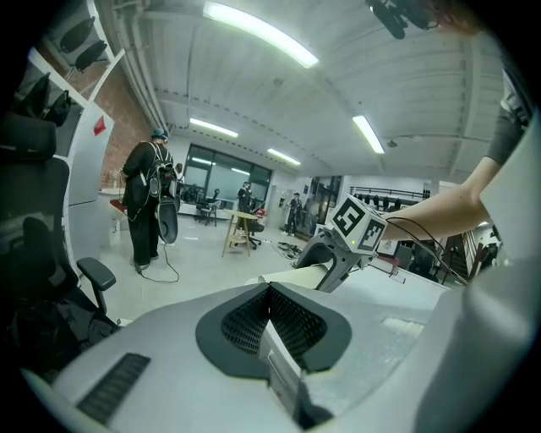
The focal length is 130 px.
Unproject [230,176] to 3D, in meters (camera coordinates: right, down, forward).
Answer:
(-1.485, -1.552, 4.559)

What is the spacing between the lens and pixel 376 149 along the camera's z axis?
1.91 meters

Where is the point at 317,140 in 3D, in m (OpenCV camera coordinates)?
(1.251, -2.026, 2.956)

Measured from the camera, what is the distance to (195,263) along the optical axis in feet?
5.03

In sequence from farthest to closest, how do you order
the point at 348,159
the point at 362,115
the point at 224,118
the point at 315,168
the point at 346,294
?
the point at 315,168, the point at 348,159, the point at 224,118, the point at 362,115, the point at 346,294

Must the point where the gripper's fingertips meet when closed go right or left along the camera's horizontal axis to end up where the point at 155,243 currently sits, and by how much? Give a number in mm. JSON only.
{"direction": "left", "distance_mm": 1427}

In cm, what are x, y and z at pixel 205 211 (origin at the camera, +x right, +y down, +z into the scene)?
(-186.9, -19.1, 349.6)

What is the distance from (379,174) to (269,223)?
4242 millimetres

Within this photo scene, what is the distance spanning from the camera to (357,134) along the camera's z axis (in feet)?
7.05

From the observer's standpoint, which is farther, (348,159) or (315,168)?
(315,168)

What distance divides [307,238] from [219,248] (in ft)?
10.18

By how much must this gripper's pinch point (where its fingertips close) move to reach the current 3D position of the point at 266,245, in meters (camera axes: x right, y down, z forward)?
(-0.084, 0.617, 2.877)

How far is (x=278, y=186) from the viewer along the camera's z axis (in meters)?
5.01

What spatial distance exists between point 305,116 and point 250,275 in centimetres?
307.0

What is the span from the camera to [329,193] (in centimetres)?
466.3

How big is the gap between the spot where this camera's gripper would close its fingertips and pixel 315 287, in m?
0.16

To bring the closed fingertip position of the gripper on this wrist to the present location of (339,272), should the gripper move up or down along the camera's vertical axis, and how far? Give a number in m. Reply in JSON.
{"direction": "down", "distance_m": 0.044}

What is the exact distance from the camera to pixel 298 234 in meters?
4.59

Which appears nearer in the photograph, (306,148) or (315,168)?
(306,148)

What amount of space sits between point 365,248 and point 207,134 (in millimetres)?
5073

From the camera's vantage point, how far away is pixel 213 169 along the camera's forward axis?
4.26m

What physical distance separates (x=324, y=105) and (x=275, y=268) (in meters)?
2.94

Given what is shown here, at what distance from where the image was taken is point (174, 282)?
3.483 feet

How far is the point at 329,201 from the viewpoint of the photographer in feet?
15.23

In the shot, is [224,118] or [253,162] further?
[253,162]

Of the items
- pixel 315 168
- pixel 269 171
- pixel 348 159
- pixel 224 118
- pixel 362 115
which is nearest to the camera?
pixel 362 115

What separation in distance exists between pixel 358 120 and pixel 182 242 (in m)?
3.51
